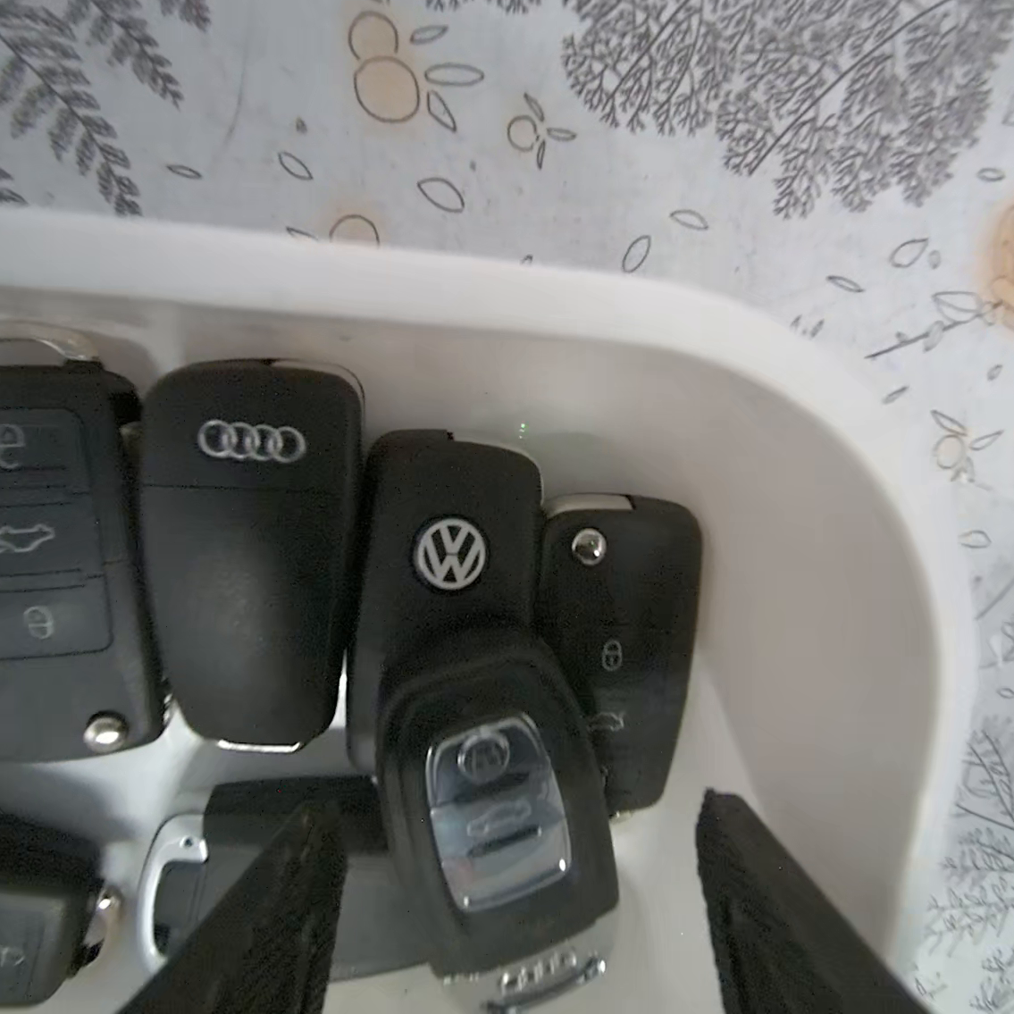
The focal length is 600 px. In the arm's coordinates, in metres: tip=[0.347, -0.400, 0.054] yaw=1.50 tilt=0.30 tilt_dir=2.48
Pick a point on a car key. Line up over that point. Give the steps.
Car key: pixel (502, 806)
Where the gripper would land: (500, 778)
Gap right in the image ≈ 0.000 m
Gap up in the image ≈ -0.005 m
Image right, in the arm's axes = (cos(yaw), sin(yaw)) = (cos(1.50), sin(1.50)) = (0.071, 0.997)
Image up, in the arm's axes = (-sin(yaw), cos(yaw)) = (-0.997, 0.071)
Move = gap right × image right + gap up × image up = 0.000 × (0.071, 0.997) + (-0.005) × (-0.997, 0.071) = (0.005, 0.000) m
Goal = tip + move = (0.347, -0.400) + (0.005, 0.000) = (0.352, -0.400) m
Length of the move = √(0.005² + 0.000²) = 0.005 m
Already lined up (within 0.02 m)? 0.005 < 0.02, so yes
